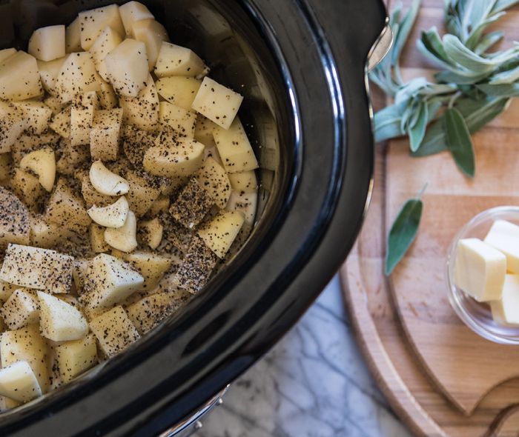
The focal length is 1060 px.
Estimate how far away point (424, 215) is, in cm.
54.0
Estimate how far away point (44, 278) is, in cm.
43.6
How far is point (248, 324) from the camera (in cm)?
38.0
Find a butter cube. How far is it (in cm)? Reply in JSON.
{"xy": [480, 269], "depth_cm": 51.0}
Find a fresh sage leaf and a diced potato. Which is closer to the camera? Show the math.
Fresh sage leaf: pixel (403, 232), depth ≈ 53.0 cm
Diced potato: pixel (155, 309), depth ≈ 44.1 cm
Compare the depths: 44.1 < 53.0
Answer: diced potato
